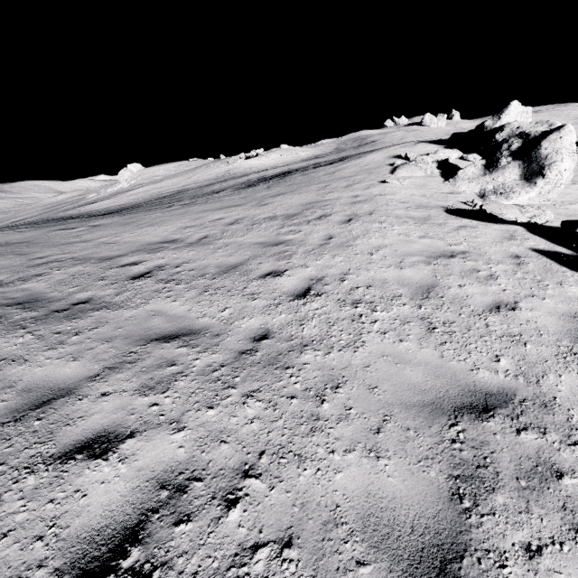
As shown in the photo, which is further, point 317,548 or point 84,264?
point 84,264

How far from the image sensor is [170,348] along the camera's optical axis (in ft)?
13.9

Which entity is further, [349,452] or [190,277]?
[190,277]

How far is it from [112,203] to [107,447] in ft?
134

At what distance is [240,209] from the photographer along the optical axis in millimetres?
11914

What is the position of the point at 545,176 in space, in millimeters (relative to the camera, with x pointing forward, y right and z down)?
(9953, 8818, -3872)

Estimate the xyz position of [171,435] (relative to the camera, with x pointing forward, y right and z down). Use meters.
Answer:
(2.86, -1.17, 1.45)

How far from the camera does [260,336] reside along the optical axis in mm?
4434

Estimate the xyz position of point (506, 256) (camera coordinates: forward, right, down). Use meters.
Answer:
(6.25, 4.70, -0.69)

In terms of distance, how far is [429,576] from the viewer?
187cm

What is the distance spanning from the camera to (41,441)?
2.87 meters

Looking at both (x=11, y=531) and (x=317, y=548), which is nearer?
(x=317, y=548)

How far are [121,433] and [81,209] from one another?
4460cm

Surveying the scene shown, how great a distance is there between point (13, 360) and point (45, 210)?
73508mm

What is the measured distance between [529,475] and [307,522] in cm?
190

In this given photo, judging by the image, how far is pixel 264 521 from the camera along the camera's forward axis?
7.15 feet

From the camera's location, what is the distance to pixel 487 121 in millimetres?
15273

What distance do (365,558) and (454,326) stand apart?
11.0 feet

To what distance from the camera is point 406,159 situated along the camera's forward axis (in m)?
15.4

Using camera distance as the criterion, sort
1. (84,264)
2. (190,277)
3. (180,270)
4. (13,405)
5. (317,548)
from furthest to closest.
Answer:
(84,264), (180,270), (190,277), (13,405), (317,548)

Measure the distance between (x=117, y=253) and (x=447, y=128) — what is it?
230ft

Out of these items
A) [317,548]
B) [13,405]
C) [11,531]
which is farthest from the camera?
[13,405]

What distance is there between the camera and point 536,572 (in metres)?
1.87
